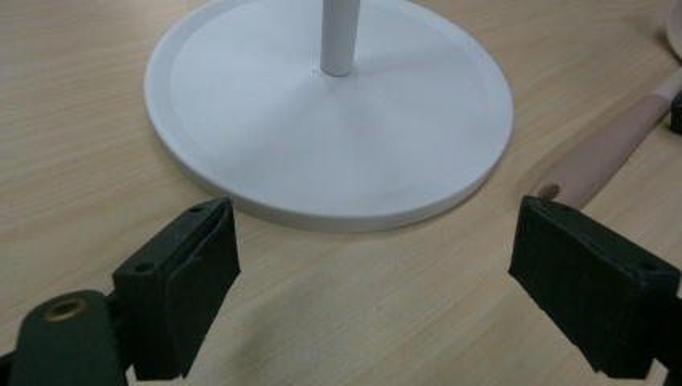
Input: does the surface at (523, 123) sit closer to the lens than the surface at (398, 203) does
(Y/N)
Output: N
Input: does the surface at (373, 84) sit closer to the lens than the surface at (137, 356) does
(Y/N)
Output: N
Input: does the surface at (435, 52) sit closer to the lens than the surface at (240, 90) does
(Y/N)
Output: N
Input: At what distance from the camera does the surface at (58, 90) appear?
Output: 18.7 centimetres
